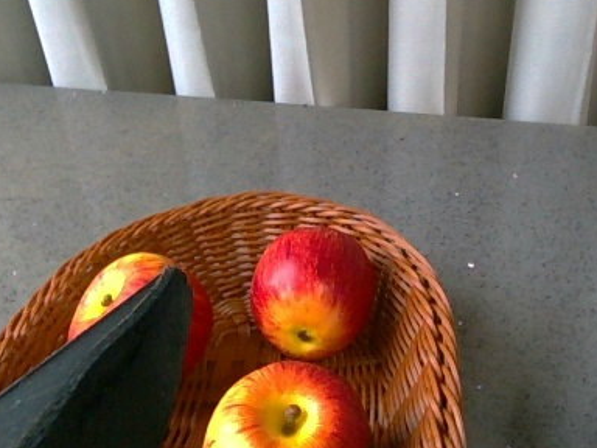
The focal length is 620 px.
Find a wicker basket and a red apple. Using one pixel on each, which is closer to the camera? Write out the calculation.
Wicker basket: pixel (400, 364), depth ≈ 34.1 cm
Red apple: pixel (285, 447), depth ≈ 24.9 cm
Compare the depths: 24.9 < 34.1
Closer: red apple
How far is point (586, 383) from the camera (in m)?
0.380
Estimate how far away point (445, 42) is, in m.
0.624
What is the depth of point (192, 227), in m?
0.410
